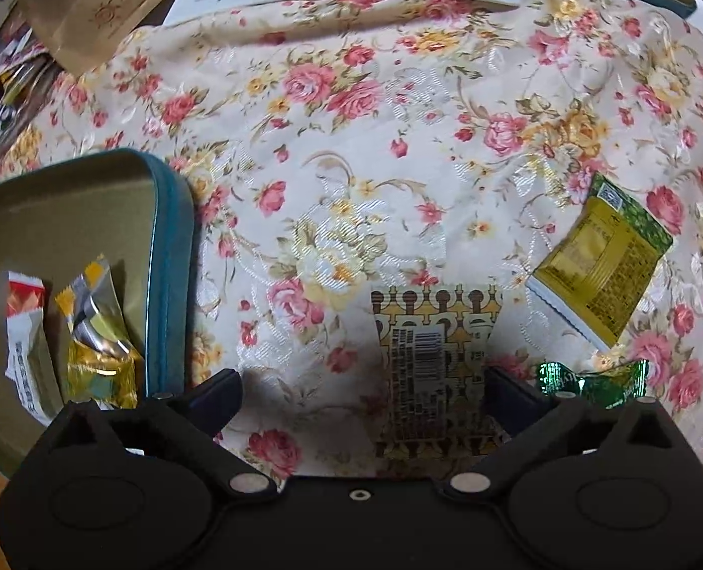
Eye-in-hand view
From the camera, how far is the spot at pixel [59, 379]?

Depth: 181 mm.

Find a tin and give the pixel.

[57, 199]

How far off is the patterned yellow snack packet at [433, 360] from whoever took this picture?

Roughly 151 mm.

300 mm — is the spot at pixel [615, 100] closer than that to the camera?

yes

